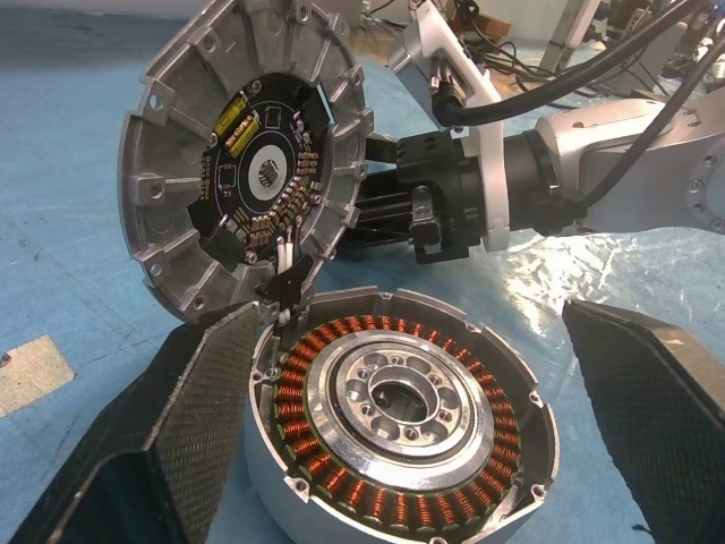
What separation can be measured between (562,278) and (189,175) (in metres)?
0.246

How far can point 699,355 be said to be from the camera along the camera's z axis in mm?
68

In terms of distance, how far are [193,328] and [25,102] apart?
314mm

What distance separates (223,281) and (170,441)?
62mm

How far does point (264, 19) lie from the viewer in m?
0.098

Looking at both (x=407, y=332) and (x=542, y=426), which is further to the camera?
(x=407, y=332)

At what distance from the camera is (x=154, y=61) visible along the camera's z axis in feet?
0.272

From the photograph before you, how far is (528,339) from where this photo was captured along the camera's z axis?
0.729ft

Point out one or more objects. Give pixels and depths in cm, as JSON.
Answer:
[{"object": "housing", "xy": [403, 419], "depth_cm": 13.8}]

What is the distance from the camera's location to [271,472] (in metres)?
0.110

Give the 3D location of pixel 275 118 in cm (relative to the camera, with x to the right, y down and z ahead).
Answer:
(-2.4, -4.3, 11.9)

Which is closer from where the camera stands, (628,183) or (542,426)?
(542,426)

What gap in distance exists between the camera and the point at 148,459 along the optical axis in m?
0.056

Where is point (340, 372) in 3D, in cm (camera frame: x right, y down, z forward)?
(-0.8, 2.9, 13.8)

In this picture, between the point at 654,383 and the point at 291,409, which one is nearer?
the point at 654,383

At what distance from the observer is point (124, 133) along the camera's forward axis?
83 mm

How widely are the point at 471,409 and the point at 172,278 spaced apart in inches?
3.74

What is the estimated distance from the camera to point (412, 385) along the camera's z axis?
0.145m
